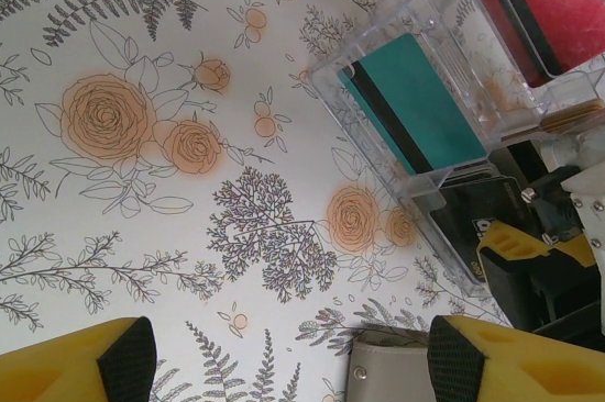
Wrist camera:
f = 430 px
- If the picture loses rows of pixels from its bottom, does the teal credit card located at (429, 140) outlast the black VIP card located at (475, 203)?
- yes
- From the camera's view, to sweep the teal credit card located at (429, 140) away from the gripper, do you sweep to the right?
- yes
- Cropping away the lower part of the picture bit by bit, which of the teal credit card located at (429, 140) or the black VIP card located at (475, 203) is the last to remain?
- the teal credit card
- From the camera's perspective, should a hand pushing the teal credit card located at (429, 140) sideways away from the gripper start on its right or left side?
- left
